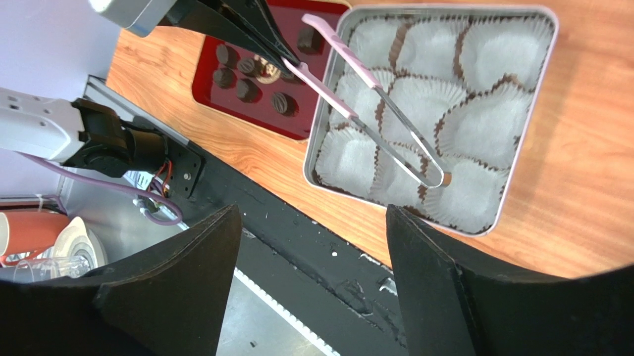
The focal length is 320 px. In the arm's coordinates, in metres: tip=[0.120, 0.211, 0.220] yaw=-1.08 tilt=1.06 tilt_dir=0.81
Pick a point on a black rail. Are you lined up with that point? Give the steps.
Black rail: pixel (312, 231)
Spot straight below the gripper: (411, 209)
Offset right in the image ≈ -0.119 m
Offset up in the image ≈ -0.025 m
Image right, in the arm's axes = (cos(yaw), sin(yaw)) = (cos(-1.08), sin(-1.08)) = (0.471, -0.882)
Image up, in the arm's axes = (-sin(yaw), cos(yaw)) = (0.882, 0.471)
Move = offset right × image right + offset up × image up = -0.119 × (0.471, -0.882) + (-0.025) × (0.882, 0.471) = (-0.078, 0.093) m
Goal = tip + move = (0.120, 0.211) + (-0.078, 0.093) = (0.042, 0.304) m
Length of the move = √((-0.078)² + 0.093²) = 0.121 m
Lined up (within 0.02 m)? 0.121 ≥ 0.02, so no
